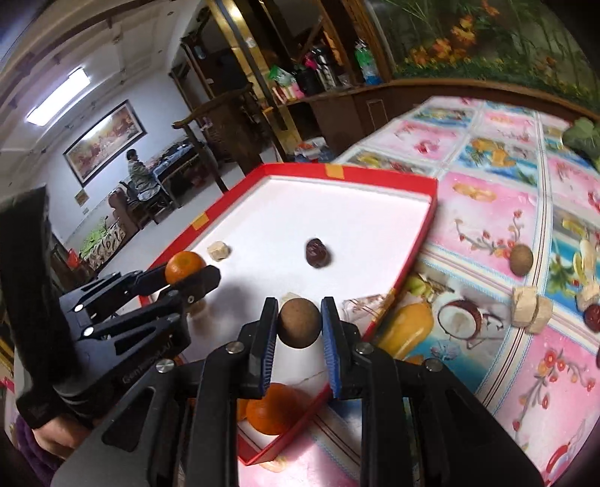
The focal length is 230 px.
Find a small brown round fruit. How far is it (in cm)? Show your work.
Position in the image: (300, 322)
Edge pixels: (297, 349), (302, 297)
Size in the image = sqrt((302 - 297)^2 + (349 - 297)^2) = 52 px
Physical size ≈ 2.5 cm
Depth = focal length * physical size / size in the image = 230 * 2.5 / 52 = 11.1 cm
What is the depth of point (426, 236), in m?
0.180
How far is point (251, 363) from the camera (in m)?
0.071
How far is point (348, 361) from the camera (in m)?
0.070
